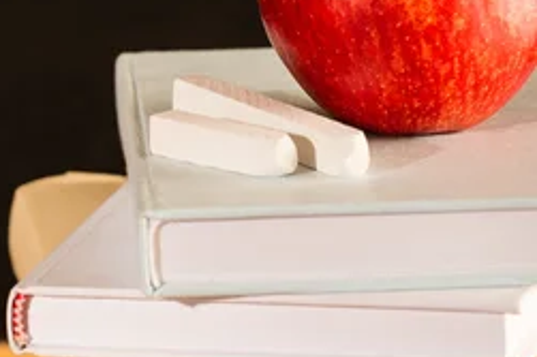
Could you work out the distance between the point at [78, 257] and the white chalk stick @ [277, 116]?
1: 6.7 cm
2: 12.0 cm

1

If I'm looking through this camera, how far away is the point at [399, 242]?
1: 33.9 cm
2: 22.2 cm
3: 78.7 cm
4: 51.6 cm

3

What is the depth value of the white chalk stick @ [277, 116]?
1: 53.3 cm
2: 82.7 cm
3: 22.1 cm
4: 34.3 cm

2

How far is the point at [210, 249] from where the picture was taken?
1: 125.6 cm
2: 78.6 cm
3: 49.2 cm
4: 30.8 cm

2

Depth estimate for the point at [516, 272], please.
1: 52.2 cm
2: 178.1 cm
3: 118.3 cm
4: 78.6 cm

4

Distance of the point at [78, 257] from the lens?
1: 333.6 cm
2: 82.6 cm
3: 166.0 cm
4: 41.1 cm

2

